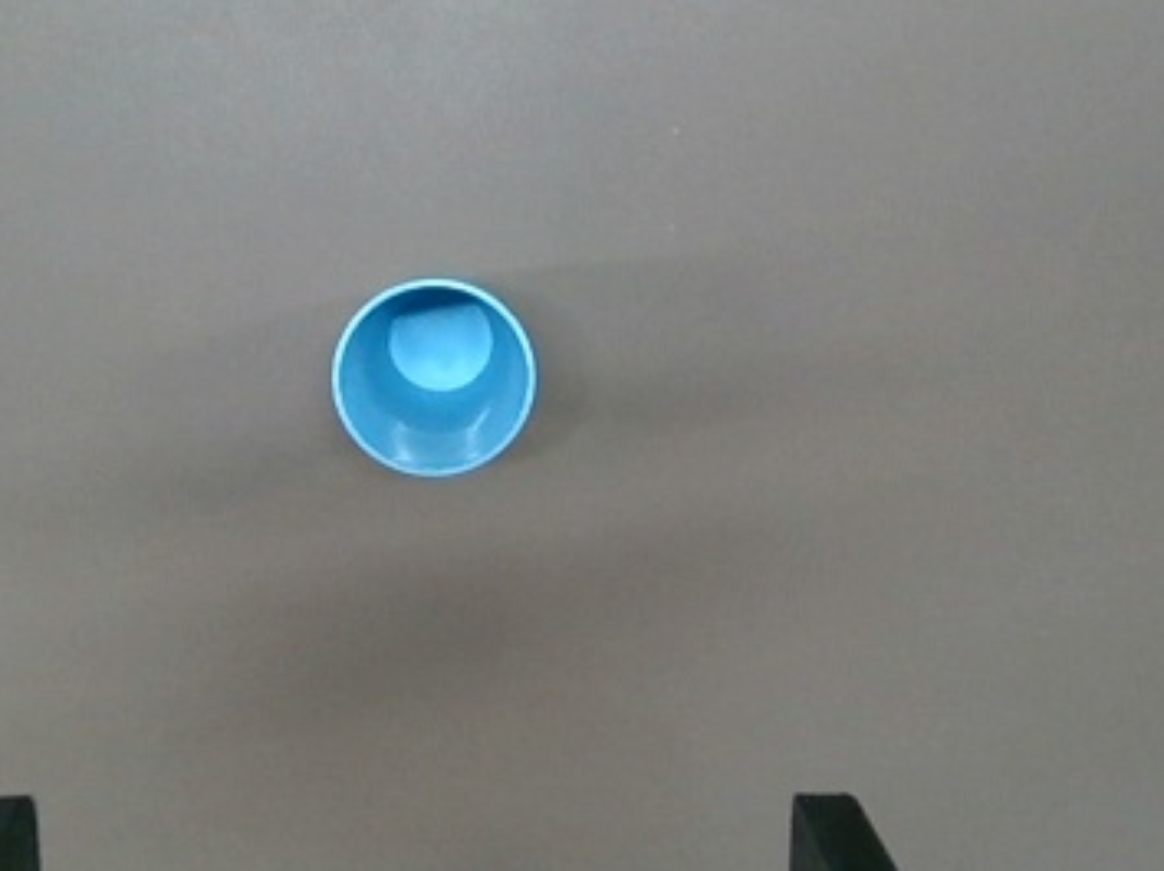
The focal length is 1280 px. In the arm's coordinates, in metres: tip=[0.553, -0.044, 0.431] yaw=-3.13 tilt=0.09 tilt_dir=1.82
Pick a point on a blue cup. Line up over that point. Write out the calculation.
Blue cup: at (435, 376)
Where the gripper would land: (458, 320)
Offset right in the image ≈ -0.011 m
Offset up in the image ≈ -0.026 m
Image right, in the arm's axes = (cos(yaw), sin(yaw)) = (cos(-3.13), sin(-3.13)) = (-1.000, -0.012)
Image up, in the arm's axes = (-sin(yaw), cos(yaw)) = (0.012, -1.000)
Move = offset right × image right + offset up × image up = -0.011 × (-1.000, -0.012) + (-0.026) × (0.012, -1.000) = (0.011, 0.026) m
Target = tip + move = (0.553, -0.044) + (0.011, 0.026) = (0.564, -0.018) m
Length of the move = √(0.011² + 0.026²) = 0.028 m
Lined up already (within 0.02 m)? 0.028 ≥ 0.02, so no
